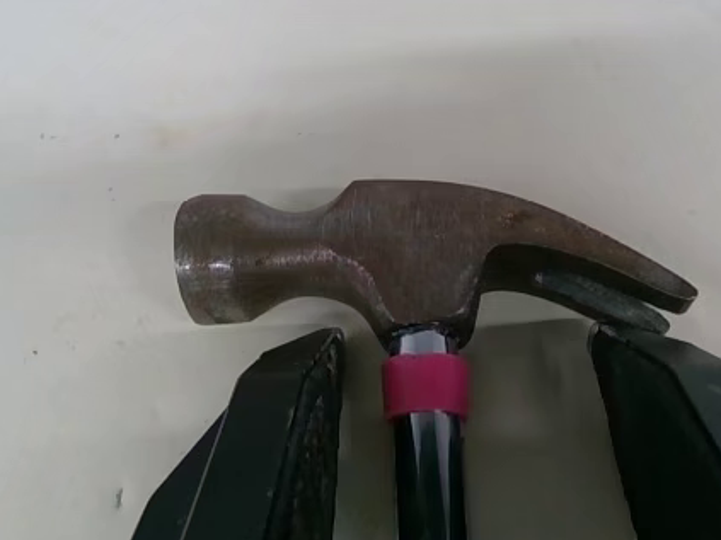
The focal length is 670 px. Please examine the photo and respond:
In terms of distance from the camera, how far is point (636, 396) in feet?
0.287

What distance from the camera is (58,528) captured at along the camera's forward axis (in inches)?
3.72

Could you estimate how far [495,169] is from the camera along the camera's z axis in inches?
4.39

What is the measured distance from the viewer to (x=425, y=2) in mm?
136

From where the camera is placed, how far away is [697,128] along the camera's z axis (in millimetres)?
114

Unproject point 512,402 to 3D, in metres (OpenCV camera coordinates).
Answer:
(0.022, 0.020, 0.097)

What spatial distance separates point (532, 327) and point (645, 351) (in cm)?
1.9

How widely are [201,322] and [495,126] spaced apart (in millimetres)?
60

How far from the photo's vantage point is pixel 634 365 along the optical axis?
0.088 metres

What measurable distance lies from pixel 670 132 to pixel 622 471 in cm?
6.0

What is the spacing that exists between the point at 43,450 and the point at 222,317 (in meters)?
0.032

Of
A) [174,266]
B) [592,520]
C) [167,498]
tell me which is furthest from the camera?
[174,266]

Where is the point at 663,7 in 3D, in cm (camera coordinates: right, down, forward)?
(6.0, -5.2, 13.0)

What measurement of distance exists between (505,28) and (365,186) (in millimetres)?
54

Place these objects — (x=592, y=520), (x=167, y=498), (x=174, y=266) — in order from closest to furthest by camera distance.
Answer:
(x=167, y=498)
(x=592, y=520)
(x=174, y=266)

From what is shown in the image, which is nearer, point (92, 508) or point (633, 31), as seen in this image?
point (92, 508)

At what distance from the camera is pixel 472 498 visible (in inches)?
3.60

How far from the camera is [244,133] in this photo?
0.122 metres

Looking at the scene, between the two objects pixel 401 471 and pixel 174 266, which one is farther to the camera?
pixel 174 266

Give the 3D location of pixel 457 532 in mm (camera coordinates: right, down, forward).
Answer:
(12, 34, 84)

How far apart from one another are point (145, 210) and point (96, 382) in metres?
0.030

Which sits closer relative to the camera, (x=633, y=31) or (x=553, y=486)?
(x=553, y=486)

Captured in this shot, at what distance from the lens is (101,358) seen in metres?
0.105
